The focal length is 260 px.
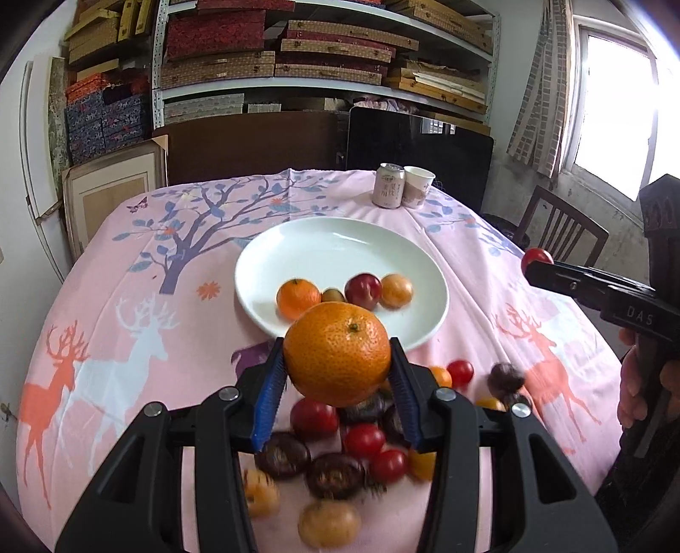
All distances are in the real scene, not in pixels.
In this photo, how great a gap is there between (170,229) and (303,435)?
42.8cm

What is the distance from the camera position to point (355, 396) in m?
0.095

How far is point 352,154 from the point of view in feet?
3.760

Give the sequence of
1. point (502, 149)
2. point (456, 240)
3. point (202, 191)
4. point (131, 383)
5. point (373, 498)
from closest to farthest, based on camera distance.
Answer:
1. point (373, 498)
2. point (131, 383)
3. point (456, 240)
4. point (202, 191)
5. point (502, 149)

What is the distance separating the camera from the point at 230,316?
27.6cm

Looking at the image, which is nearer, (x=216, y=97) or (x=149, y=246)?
(x=149, y=246)

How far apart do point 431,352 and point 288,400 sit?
0.158 meters

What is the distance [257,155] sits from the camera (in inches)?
42.95

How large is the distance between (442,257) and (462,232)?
11.6 cm

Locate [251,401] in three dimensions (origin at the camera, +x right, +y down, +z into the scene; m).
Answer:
(-0.027, 0.039, 0.075)

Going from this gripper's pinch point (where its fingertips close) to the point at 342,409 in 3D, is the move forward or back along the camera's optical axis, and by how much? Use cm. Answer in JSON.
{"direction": "forward", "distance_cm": 6.3}

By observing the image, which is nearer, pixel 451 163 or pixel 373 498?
pixel 373 498

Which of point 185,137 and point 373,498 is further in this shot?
point 185,137

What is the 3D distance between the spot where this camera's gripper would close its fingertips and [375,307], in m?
0.178

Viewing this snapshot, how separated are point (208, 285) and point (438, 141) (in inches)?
54.70

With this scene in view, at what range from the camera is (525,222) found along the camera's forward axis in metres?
0.798

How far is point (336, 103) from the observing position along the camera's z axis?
113.8cm

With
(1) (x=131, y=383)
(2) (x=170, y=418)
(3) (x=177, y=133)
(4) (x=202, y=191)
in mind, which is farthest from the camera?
(3) (x=177, y=133)

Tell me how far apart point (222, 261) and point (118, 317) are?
17.0cm

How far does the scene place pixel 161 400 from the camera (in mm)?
185

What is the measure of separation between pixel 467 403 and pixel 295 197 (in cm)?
53.4

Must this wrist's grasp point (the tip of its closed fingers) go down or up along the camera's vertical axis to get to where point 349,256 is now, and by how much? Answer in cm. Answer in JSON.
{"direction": "up", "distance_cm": 6.9}

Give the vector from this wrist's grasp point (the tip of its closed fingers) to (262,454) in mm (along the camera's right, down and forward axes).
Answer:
(-54, 92, 24)

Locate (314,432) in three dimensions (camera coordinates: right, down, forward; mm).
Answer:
(-16, 113, 171)

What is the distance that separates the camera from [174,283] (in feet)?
0.996

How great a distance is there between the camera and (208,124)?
3.076 feet

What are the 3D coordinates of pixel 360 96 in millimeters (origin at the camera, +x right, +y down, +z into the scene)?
(130, -977, 1142)
